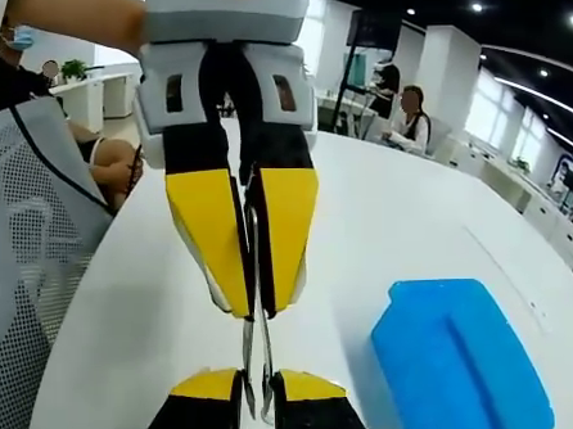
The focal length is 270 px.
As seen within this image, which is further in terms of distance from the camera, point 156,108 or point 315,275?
point 315,275

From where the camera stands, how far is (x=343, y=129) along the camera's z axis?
231.2 cm

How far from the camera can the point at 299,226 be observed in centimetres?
8.6

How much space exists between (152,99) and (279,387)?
0.392 ft

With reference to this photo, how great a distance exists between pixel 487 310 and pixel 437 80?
14.276 ft

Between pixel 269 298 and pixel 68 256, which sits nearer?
pixel 269 298

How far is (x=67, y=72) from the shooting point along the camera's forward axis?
2.35m

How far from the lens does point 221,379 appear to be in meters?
0.08

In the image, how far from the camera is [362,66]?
1689mm

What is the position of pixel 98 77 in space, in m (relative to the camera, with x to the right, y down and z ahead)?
(-2.237, -1.810, 2.468)

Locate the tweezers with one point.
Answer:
[257,315]

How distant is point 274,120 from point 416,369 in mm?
162

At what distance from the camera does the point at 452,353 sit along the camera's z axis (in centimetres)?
19.0

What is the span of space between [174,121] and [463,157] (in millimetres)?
3621

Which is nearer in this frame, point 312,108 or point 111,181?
point 312,108

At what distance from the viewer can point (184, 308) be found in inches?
7.22

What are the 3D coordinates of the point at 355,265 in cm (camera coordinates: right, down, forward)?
(7.3, 5.2, 27.6)

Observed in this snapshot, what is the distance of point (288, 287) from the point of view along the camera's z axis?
3.16 inches
